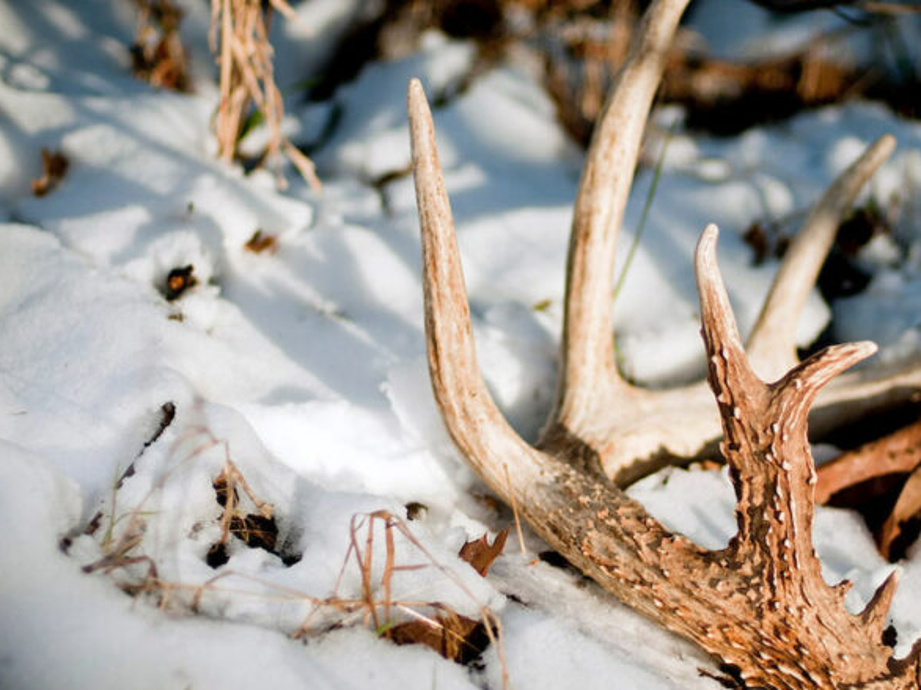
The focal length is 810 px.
### The antler tine at x=454, y=324 is how far from the camera?
Options: 0.21 meters | 0.31 meters
0.31 meters

